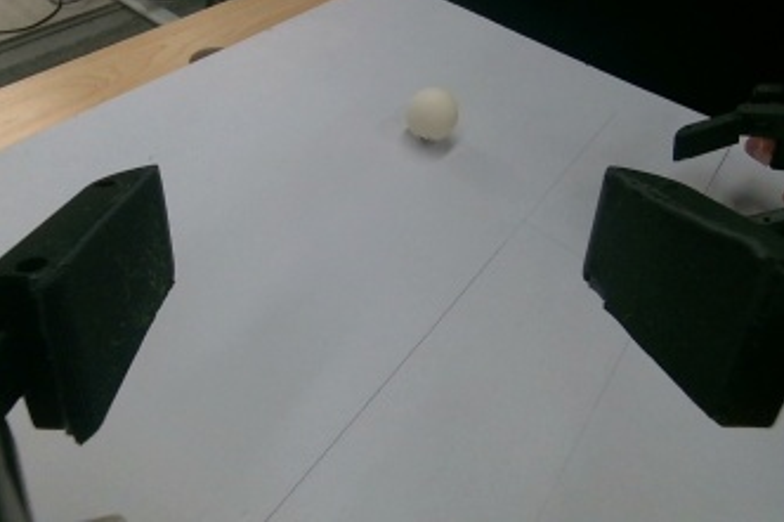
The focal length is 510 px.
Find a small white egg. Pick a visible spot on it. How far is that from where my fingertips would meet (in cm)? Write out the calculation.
Where the fingertips would meet: at (369, 216), depth ≈ 10.8 cm
Small white egg: at (430, 112), depth ≈ 37.7 cm
Ahead = object depth - fingertip depth = 37.7 - 10.8 = 26.9 cm
Right of the fingertips ≈ 5.7 cm
Down from the fingertips ≈ -8.8 cm
Straight-line distance = sqrt(ahead^2 + right^2 + down^2) = sqrt(26.9^2 + 5.7^2 + (-8.8)^2) = 28.9 cm
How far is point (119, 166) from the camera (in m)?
0.348
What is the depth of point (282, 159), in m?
0.371
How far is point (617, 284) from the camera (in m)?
0.094
